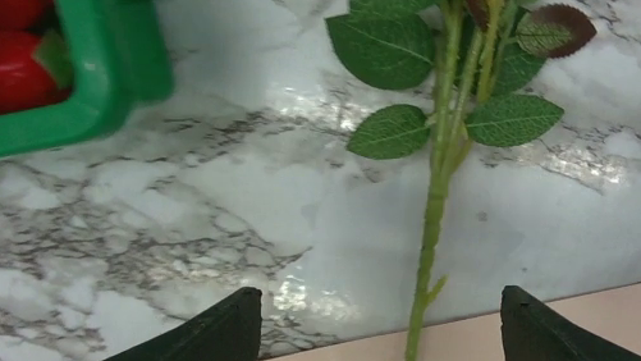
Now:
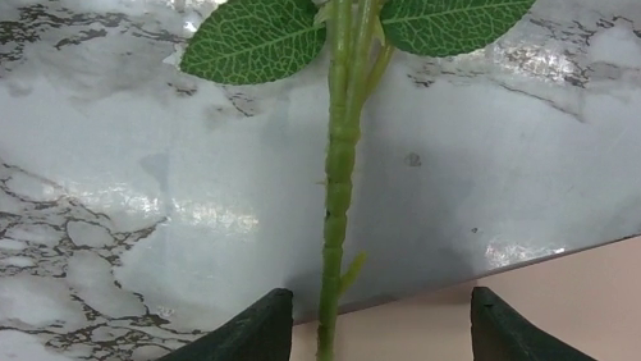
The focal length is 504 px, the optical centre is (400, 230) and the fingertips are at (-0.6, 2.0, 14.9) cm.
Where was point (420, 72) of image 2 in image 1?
[488, 157]
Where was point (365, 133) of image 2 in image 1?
[450, 196]
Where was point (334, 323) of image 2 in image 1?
[419, 329]
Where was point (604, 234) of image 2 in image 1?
[623, 278]
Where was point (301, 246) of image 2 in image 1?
[401, 272]
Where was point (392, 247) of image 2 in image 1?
[465, 278]
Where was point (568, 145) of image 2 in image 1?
[592, 210]
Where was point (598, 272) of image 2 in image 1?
[621, 306]
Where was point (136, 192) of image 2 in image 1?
[294, 229]
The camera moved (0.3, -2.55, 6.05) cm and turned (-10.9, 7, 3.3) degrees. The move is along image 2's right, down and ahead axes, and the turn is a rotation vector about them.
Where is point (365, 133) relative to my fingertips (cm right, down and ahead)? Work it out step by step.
Match in image 1: (450, 196)
Lens distortion: small
With the camera's turn undone = (450, 196) rotated by (10.9, -7, -3.3) degrees = (384, 96)
Parallax in y = 96 - 133 = -37 px
Pixels from centre = 96 - 230 = -134 px
Depth = (focal length * move down - pixels from centre * move ahead) / parallax = (504 * (-2.55) - (-134) * 6.05) / (-37) = (-1285.2 - (-810.7)) / (-37) = -474.5 / (-37) = 12.8 cm
Right of the camera = (x - centre x) * depth / focal length = (365 - 400) * 12.8 / 504 = -0.9 cm
Down from the camera = (y - centre y) * depth / focal length = (133 - 230) * 12.8 / 504 = -2.5 cm
Offset = (right, down, depth) - fingertips = (-0.9, -2.5, 12.8) - (-0.6, 2.0, 14.9) = (-0.3, -4.5, -2.1) cm
Between the fingers? no
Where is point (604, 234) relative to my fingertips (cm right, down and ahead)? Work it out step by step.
Match in image 1: (623, 278)
Lens distortion: small
With the camera's turn undone = (623, 278) rotated by (10.9, -7, -3.3) degrees = (553, 171)
Parallax in y = 171 - 234 = -63 px
Pixels from centre = 171 - 230 = -59 px
Depth = (focal length * move down - pixels from centre * move ahead) / parallax = (504 * (-2.55) - (-59) * 6.05) / (-63) = (-1285.2 - (-356.95)) / (-63) = -928.25 / (-63) = 14.7 cm
Right of the camera = (x - centre x) * depth / focal length = (604 - 400) * 14.7 / 504 = 5.9 cm
Down from the camera = (y - centre y) * depth / focal length = (234 - 230) * 14.7 / 504 = 0.1 cm
Offset = (right, down, depth) - fingertips = (5.9, 0.1, 14.7) - (-0.6, 2.0, 14.9) = (6.5, -1.9, -0.2) cm
Between the fingers? no
